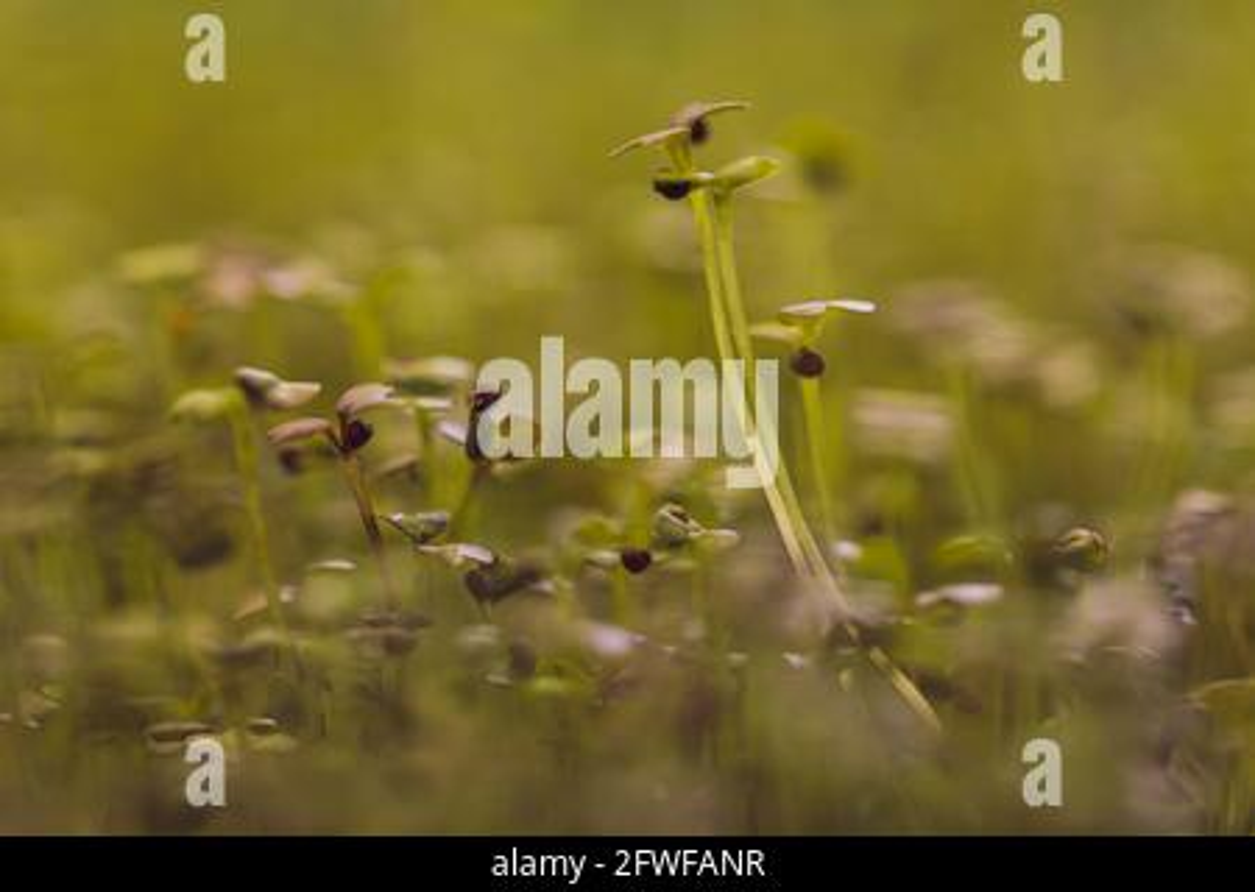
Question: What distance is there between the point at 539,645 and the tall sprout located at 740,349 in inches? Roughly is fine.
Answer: 1 inch

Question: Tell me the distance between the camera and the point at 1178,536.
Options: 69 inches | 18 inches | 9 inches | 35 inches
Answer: 9 inches

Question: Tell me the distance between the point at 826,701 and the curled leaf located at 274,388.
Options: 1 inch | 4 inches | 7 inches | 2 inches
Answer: 2 inches

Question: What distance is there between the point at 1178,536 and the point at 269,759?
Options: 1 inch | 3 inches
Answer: 3 inches

